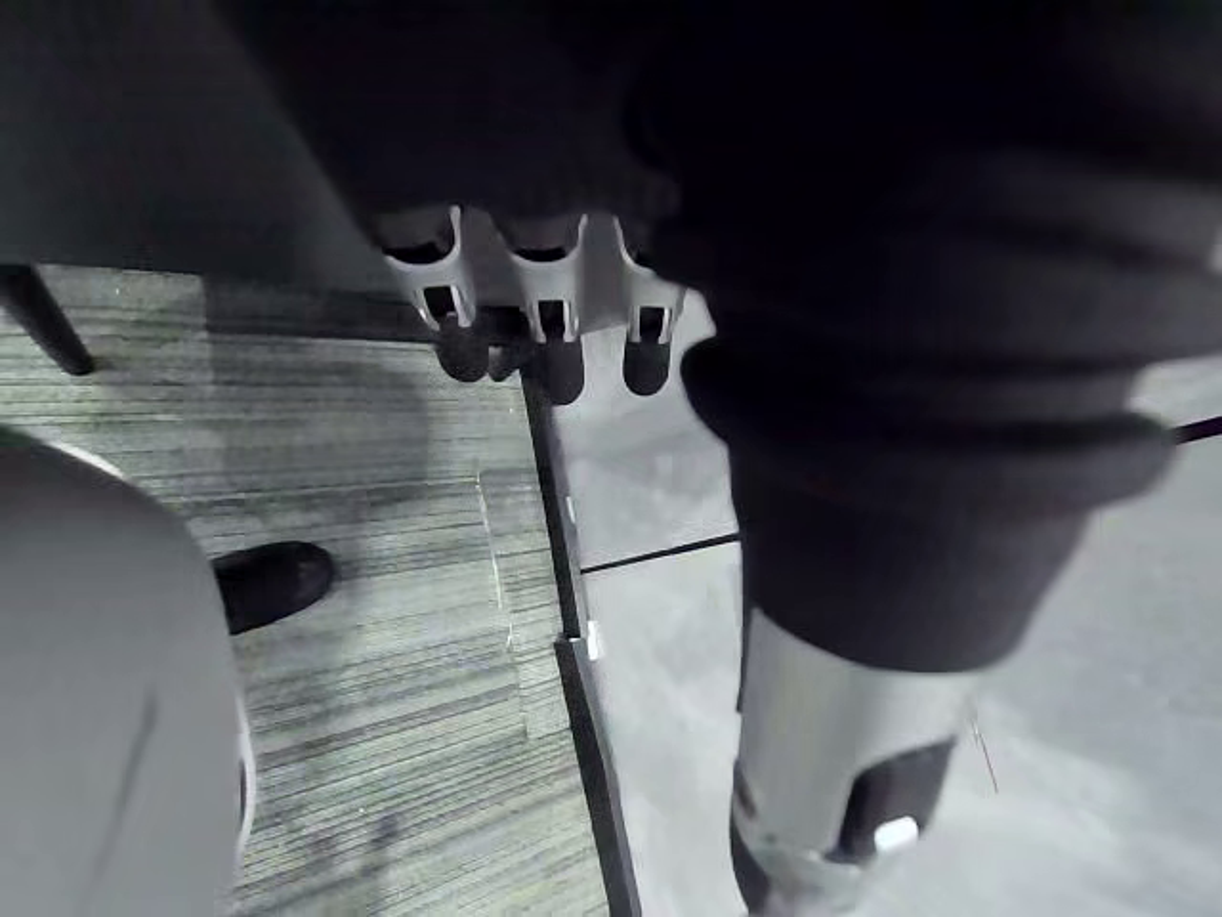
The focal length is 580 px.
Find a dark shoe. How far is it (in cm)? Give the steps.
Location: (270, 581)
Edges: (268, 545), (286, 615)
Size in pixels = √((286 − 268)² + (615 − 545)²) = 72 px
Actual size ≈ 6.6 cm
Distance from the camera = focal length × actual size / size in pixels = 580 × 6.6 / 72 = 53.2 cm
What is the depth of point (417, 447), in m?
0.637
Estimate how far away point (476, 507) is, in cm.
66.1
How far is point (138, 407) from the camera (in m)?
0.508
